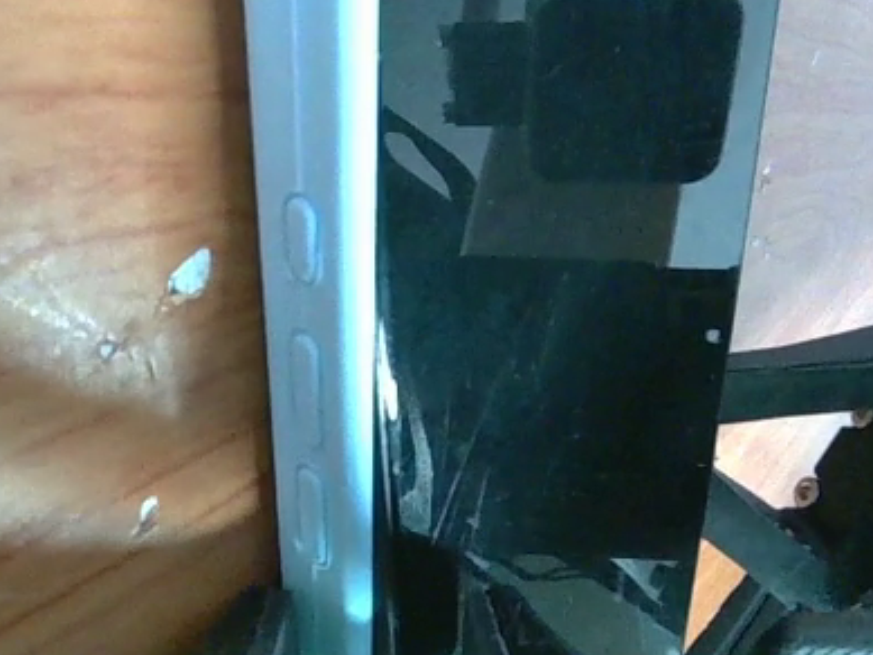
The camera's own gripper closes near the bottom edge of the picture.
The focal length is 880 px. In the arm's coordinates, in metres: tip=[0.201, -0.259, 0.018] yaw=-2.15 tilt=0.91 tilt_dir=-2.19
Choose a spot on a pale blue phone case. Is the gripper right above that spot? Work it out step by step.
Pale blue phone case: at (315, 250)
Spot straight below the gripper: (380, 640)
Error right in the picture: about -0.007 m
Error up in the picture: about 0.048 m
Picture right, in the arm's axes = (cos(yaw), sin(yaw)) = (cos(-2.15), sin(-2.15)) = (-0.547, -0.837)
Picture up, in the arm's axes = (-sin(yaw), cos(yaw)) = (0.837, -0.547)
Move = error right * picture right + error up * picture up = -0.007 * (-0.547, -0.837) + 0.048 * (0.837, -0.547) = (0.044, -0.020) m
Target = tip + move = (0.201, -0.259) + (0.044, -0.020) = (0.245, -0.279) m
Length of the move = sqrt(0.044^2 + (-0.020)^2) = 0.048 m
Lined up (within 0.02 m)? 0.048 >= 0.02, so no
